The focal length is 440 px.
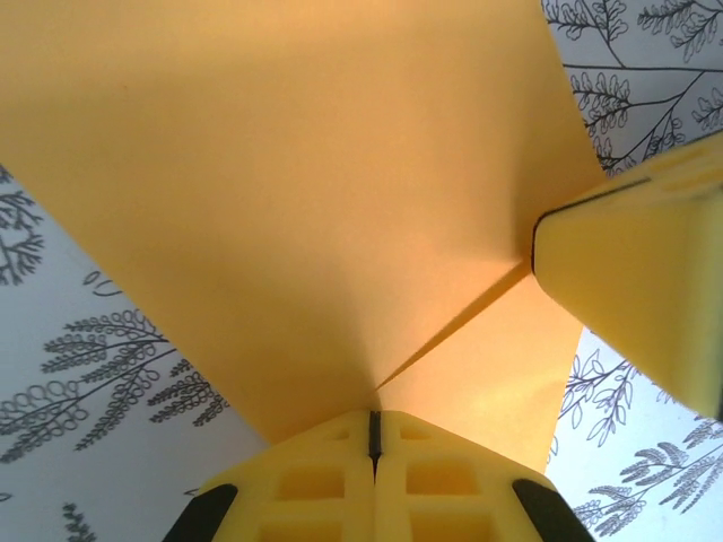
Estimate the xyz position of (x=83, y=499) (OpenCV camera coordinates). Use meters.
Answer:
(-0.049, 0.040, 0.076)

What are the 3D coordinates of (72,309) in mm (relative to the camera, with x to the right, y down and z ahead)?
(-47, 6, 70)

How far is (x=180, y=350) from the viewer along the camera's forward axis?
0.077 meters

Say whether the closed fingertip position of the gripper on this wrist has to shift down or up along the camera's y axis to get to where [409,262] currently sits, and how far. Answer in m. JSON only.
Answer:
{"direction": "up", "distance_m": 0.036}

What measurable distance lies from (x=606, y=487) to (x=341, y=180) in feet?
0.393

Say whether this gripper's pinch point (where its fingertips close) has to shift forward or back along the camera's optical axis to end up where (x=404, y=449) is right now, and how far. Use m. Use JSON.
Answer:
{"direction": "back", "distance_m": 0.021}

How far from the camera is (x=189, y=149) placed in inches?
2.79

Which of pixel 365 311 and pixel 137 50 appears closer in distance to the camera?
pixel 137 50

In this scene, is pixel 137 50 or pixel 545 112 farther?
pixel 545 112

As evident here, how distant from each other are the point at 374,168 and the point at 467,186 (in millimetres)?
21

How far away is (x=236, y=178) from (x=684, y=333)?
0.074m

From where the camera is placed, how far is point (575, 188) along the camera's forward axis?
0.101 m

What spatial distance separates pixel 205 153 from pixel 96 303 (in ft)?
0.099

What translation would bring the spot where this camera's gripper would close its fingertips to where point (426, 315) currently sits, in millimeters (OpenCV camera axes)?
(11, -25, -1)

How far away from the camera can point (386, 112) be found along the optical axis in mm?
82

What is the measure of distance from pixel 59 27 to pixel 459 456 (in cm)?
8.7

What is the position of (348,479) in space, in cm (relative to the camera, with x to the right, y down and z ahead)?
(-0.2, 3.1, 6.5)

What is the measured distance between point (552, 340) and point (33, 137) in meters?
0.110

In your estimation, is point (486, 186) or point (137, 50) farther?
point (486, 186)

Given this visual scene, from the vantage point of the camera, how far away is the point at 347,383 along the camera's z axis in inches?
3.54

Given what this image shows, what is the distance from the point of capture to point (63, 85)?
0.063 m

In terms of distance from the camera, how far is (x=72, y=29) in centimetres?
6.3

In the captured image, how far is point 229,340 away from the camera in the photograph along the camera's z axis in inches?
3.13

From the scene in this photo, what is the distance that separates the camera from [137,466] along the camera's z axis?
0.078 m

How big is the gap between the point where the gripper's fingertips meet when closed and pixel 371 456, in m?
0.024
